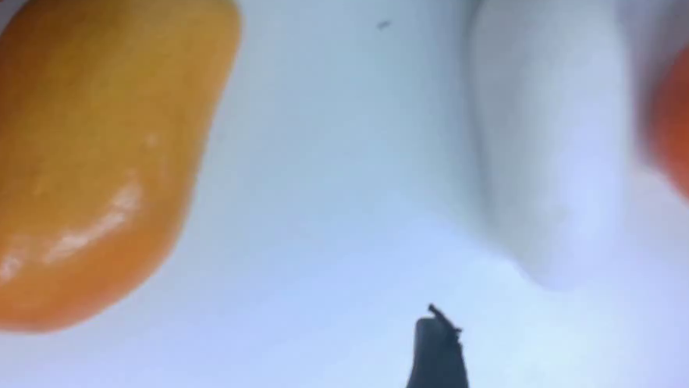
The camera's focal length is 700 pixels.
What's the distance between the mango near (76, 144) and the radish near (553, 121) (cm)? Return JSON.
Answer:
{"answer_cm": 15.2}
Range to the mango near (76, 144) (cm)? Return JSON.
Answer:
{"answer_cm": 18.4}
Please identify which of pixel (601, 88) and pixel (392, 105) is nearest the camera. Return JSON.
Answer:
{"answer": "pixel (601, 88)"}
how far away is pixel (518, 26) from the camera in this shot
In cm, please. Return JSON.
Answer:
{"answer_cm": 24.2}
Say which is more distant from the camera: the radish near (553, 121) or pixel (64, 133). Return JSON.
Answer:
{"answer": "radish near (553, 121)"}
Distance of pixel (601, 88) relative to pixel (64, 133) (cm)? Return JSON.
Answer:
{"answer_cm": 16.9}
